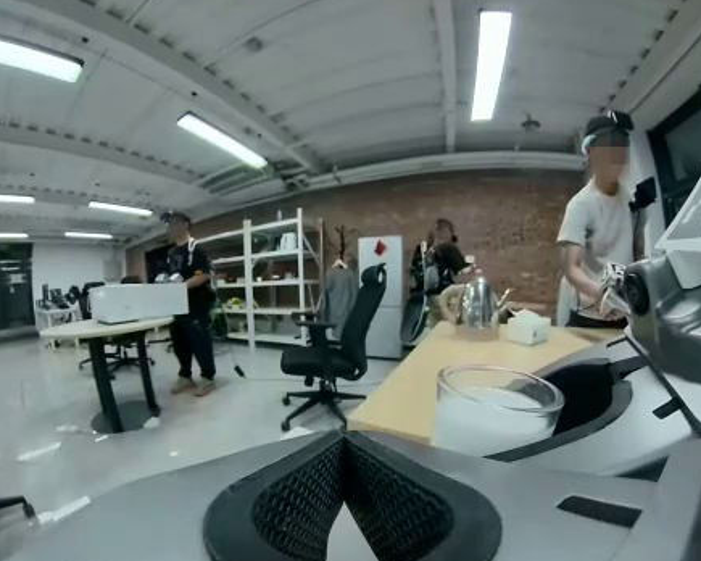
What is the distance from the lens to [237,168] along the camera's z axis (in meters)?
3.40

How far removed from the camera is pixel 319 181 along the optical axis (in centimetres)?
358.1

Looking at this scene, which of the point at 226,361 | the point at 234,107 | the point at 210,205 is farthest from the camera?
the point at 210,205

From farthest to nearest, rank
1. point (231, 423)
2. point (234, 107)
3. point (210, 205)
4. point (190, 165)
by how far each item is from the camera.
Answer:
1. point (210, 205)
2. point (190, 165)
3. point (234, 107)
4. point (231, 423)

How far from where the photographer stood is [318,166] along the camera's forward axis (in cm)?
352.5

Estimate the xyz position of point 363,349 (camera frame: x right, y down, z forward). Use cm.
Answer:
(9.3, 47.6, 165.0)

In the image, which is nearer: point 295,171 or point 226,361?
point 226,361

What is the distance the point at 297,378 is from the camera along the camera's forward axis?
2.32 metres

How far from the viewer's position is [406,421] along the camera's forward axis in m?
0.30

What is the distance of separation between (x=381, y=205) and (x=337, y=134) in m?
1.14

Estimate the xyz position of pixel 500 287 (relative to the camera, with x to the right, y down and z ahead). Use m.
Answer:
(1.995, 0.059, 2.991)

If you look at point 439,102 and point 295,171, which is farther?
point 295,171

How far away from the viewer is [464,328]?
0.81m

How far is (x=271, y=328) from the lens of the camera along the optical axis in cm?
393.3

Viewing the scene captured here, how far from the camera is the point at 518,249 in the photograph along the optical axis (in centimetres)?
291.5

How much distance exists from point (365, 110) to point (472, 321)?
2656mm

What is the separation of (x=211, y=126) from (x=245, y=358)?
8.869ft

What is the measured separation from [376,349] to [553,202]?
3.10m

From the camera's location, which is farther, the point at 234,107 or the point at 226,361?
the point at 226,361

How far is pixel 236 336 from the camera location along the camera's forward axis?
3.66 metres

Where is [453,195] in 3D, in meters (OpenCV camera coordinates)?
(1.407, -1.180, 3.193)

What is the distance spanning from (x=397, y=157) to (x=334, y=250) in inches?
67.21

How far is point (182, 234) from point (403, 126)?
2720 millimetres
